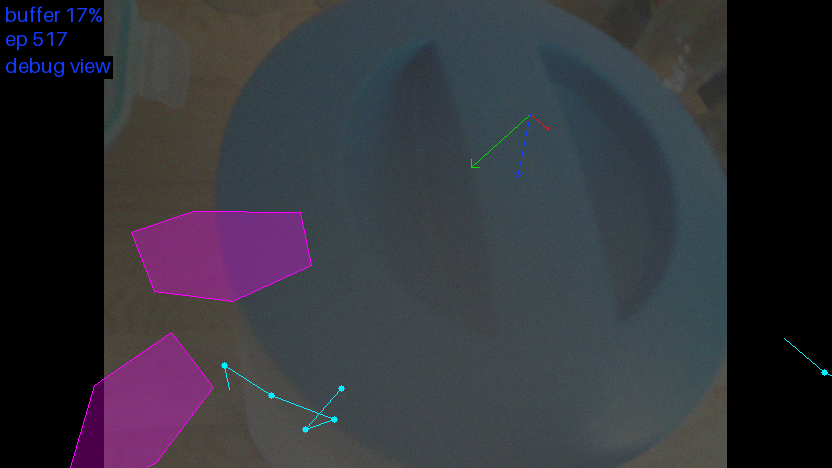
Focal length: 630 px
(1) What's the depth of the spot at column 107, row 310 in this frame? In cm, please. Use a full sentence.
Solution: Along the camera's viewing axis, the spot at column 107, row 310 is 34.3 cm out.
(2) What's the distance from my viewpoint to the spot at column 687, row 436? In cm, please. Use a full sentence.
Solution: The spot at column 687, row 436 lies at roughly 40.7 cm from the camera.
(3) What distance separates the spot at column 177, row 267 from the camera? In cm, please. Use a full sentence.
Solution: The spot at column 177, row 267 sits 36.1 cm from the camera.
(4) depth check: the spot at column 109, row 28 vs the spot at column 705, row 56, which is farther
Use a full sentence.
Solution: When the spot at column 109, row 28 and the spot at column 705, row 56 are compared by camera distance, the farther is the spot at column 705, row 56.
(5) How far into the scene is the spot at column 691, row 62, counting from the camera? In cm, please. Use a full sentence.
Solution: From the look of it, the spot at column 691, row 62 is 42.0 cm from the camera.
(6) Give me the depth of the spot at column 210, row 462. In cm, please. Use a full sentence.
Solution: Measured from the camera, the spot at column 210, row 462 is 32.8 cm away.
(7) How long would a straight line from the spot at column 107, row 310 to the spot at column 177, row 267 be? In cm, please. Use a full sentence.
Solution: distance from the spot at column 107, row 310 to the spot at column 177, row 267 is roughly 4.2 cm
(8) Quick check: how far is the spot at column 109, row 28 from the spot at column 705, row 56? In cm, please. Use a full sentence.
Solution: The distance from the spot at column 109, row 28 to the spot at column 705, row 56 is 35.9 cm.
